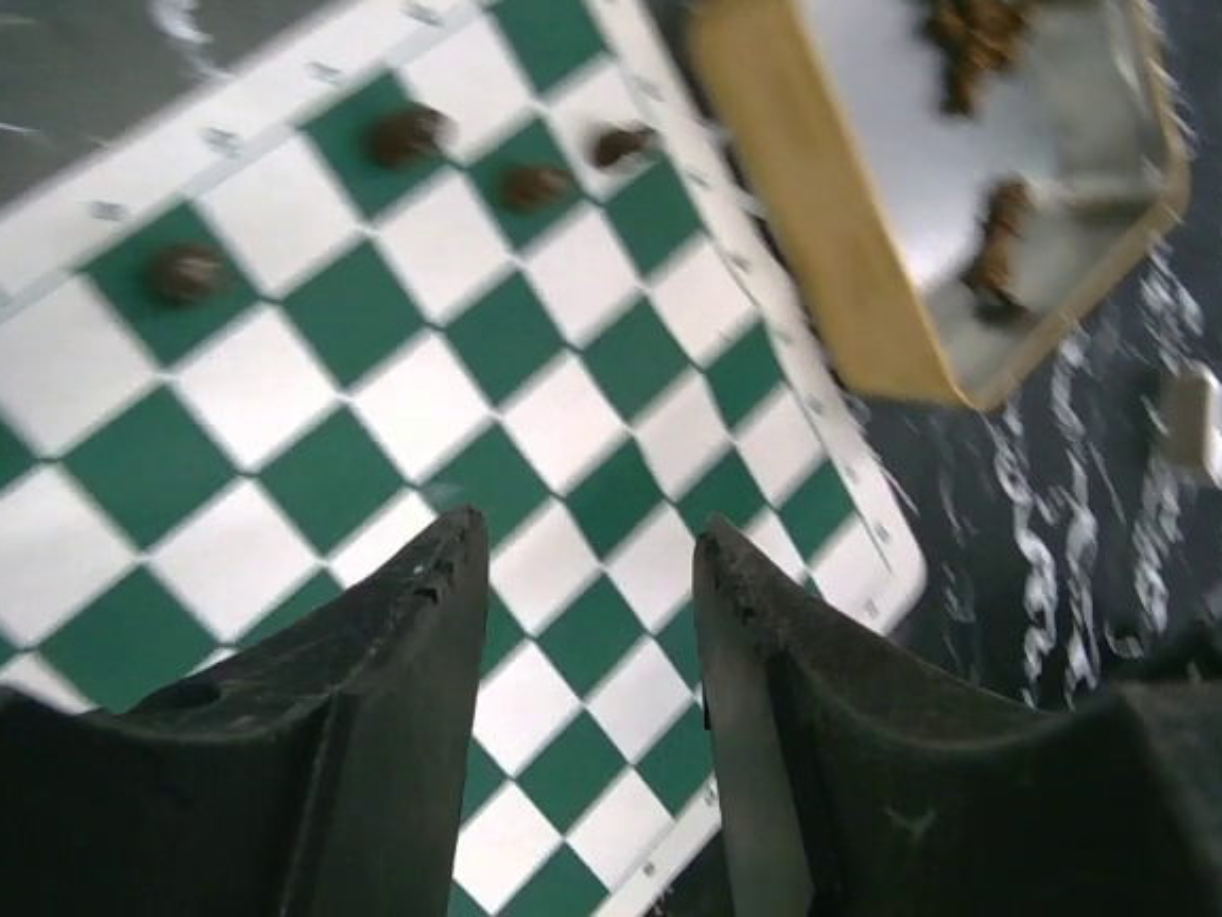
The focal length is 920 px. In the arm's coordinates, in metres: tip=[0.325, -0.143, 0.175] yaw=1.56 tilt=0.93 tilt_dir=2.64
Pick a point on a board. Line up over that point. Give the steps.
Board: pixel (546, 366)
Spot straight below the gripper: (316, 432)
Gap right in the image ≈ 0.079 m
Gap up in the image ≈ 0.020 m
Image right, in the arm's axes = (cos(yaw), sin(yaw)) = (cos(1.56), sin(1.56)) = (0.011, 1.000)
Image up, in the arm's axes = (-sin(yaw), cos(yaw)) = (-1.000, 0.011)
Move = gap right × image right + gap up × image up = 0.079 × (0.011, 1.000) + 0.020 × (-1.000, 0.011) = (-0.019, 0.079) m
Target = tip + move = (0.325, -0.143) + (-0.019, 0.079) = (0.306, -0.064) m
Length of the move = √((-0.019)² + 0.079²) = 0.081 m
Lined up already (within 0.02 m)? 0.081 ≥ 0.02, so no
